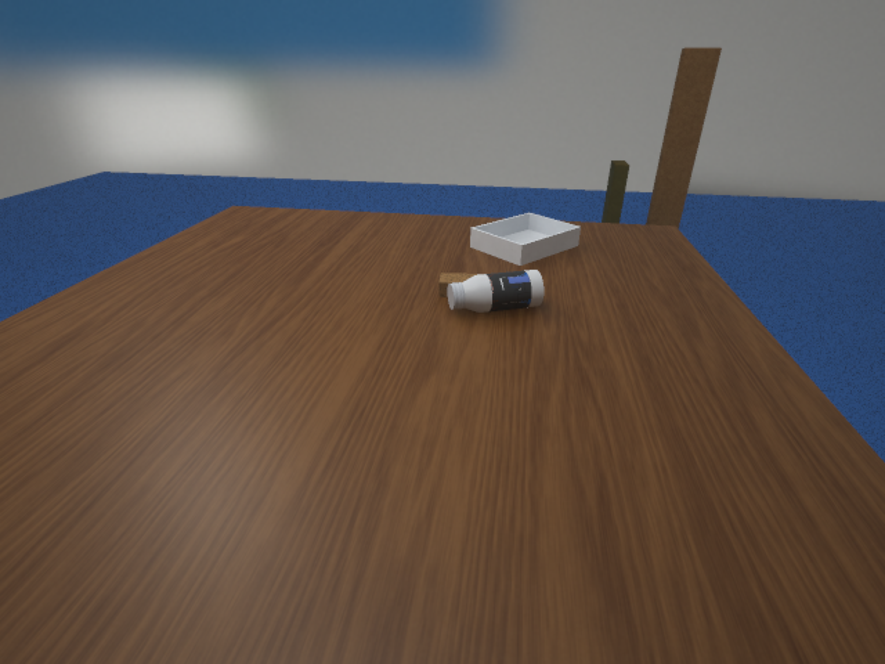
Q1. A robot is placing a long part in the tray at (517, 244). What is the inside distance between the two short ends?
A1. roughly 13.0 cm

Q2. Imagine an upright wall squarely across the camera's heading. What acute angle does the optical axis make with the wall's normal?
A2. roughly 29°

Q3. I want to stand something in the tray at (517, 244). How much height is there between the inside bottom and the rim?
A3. roughly 2.8 cm

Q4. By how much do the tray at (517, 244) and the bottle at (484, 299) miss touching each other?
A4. roughly 10.6 cm

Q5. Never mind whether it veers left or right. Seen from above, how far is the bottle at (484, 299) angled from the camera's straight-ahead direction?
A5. roughly 76°

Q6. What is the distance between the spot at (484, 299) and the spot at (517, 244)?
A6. roughly 18.1 cm

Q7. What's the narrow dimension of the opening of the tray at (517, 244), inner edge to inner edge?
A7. roughly 9.8 cm

